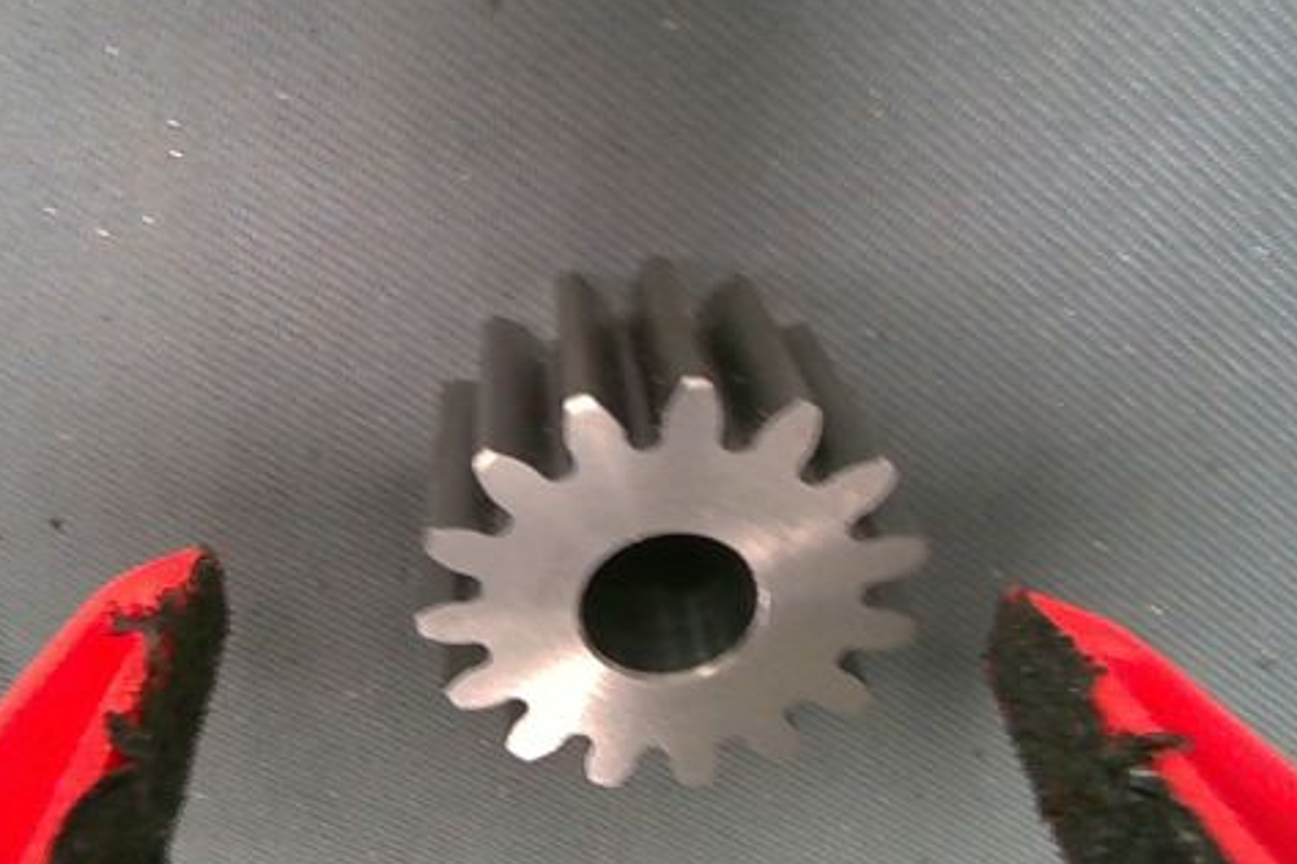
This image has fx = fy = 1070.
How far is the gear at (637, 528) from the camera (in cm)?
9.5
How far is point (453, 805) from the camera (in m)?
0.132
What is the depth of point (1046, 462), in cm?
11.1
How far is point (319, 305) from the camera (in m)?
0.102
